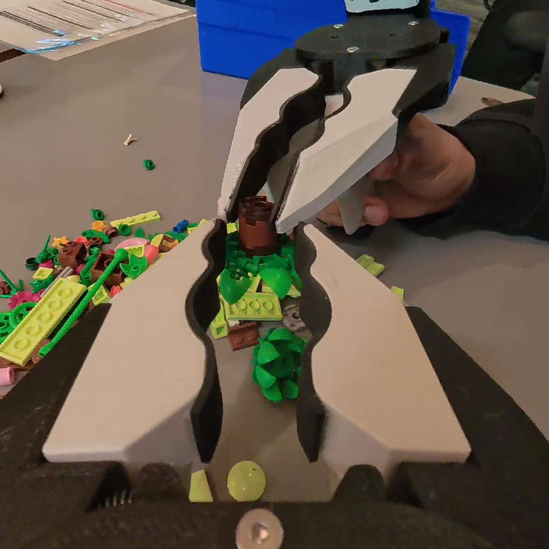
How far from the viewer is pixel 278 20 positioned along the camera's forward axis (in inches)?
15.88

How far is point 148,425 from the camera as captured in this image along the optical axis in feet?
0.221

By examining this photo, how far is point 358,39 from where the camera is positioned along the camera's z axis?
19.8 cm

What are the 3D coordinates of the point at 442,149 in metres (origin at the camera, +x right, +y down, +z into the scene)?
(0.100, -0.075, 0.239)

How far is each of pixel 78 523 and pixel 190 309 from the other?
0.158 feet

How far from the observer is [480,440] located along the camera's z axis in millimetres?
67

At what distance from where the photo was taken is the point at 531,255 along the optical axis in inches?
12.05

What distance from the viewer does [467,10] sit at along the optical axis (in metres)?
4.006

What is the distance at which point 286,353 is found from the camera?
0.626 ft

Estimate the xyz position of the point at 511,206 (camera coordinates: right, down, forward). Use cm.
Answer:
(17.6, -5.2, 30.1)

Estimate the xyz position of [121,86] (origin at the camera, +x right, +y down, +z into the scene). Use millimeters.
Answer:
(-160, -197, 405)

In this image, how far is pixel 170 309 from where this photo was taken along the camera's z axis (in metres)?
0.092

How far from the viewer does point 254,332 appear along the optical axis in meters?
0.216
